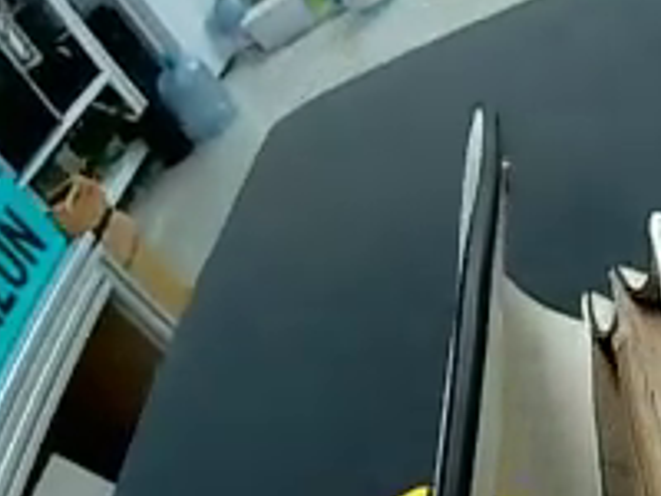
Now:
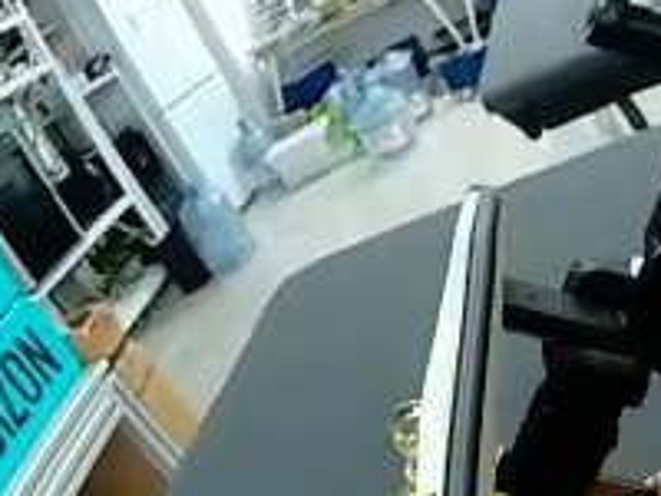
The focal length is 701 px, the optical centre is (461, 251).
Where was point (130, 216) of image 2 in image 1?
[108, 94]
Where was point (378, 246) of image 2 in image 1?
[362, 89]
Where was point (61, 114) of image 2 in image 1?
[30, 0]
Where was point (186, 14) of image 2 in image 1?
out of view
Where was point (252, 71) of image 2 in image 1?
out of view
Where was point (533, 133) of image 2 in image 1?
out of view
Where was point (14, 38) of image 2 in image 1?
out of view
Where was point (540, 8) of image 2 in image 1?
out of view
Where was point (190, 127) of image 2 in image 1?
out of view
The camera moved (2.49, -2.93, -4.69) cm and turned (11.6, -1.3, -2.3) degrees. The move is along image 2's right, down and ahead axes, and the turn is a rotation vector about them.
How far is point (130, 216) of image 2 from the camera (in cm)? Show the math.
In image 1: (108, 94)
Lens distortion: too large to triangulate
Estimated depth ≈ 370.2 cm
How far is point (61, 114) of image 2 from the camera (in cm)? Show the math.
In image 1: (30, 0)
Lens distortion: too large to triangulate
Estimated depth ≈ 345.4 cm
